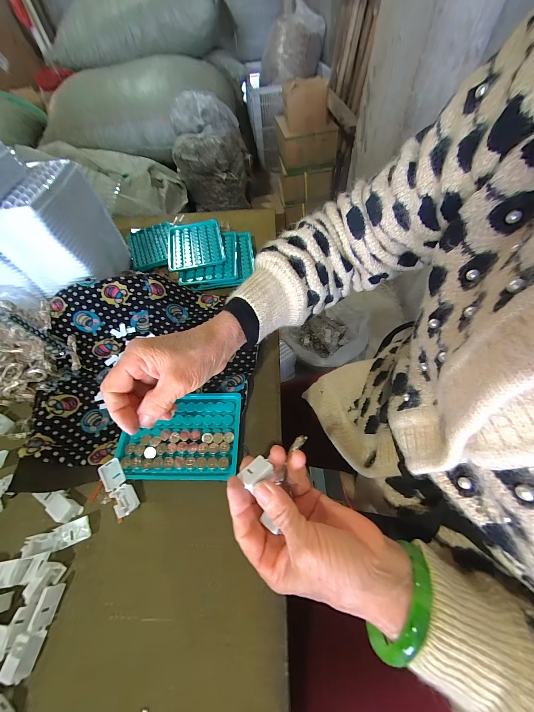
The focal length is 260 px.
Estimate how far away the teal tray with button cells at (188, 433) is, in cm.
29.1
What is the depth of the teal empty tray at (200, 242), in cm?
46.8
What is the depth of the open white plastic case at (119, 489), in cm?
26.4
